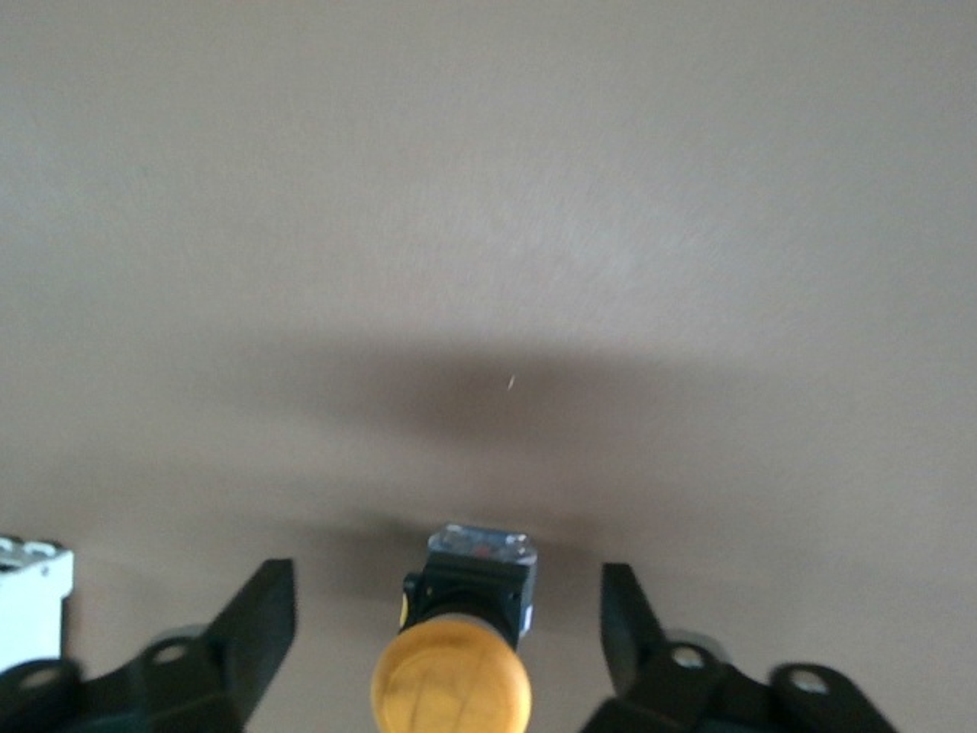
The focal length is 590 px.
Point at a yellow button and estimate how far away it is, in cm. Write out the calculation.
Position in the image: (449, 675)
Endpoints: (374, 676), (527, 676)
Span in pixels = 527 - 374 = 153 px
True span: about 3.6 cm
Distance = focal length * true span / span in pixels = 590 * 3.6 / 153 = 13.9 cm
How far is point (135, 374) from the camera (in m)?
0.215
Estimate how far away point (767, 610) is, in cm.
20.6
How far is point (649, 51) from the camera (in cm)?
19.3
